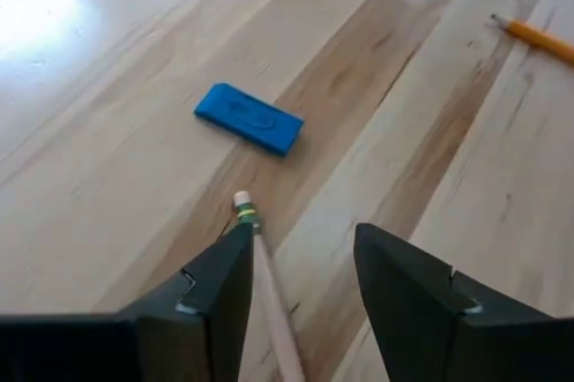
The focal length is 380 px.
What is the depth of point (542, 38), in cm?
22.1
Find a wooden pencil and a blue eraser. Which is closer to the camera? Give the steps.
Wooden pencil: pixel (265, 278), depth ≈ 15.5 cm
Blue eraser: pixel (250, 117), depth ≈ 18.1 cm
Compare the depths: 15.5 < 18.1
Closer to the camera: wooden pencil
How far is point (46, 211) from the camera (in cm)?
16.0
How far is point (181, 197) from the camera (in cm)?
16.8
